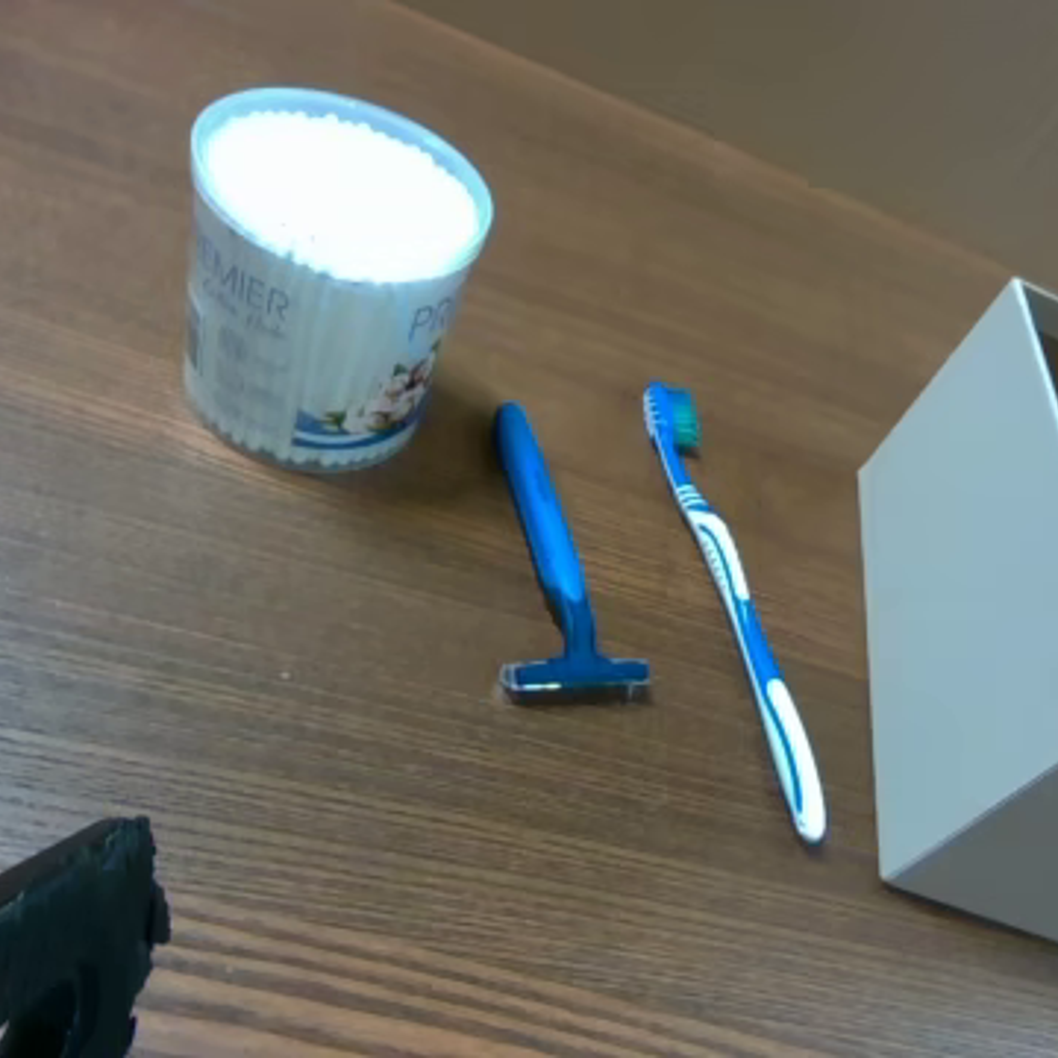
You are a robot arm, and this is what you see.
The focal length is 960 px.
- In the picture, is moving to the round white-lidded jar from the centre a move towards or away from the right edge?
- Away from
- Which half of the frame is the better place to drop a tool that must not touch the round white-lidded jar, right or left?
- Right
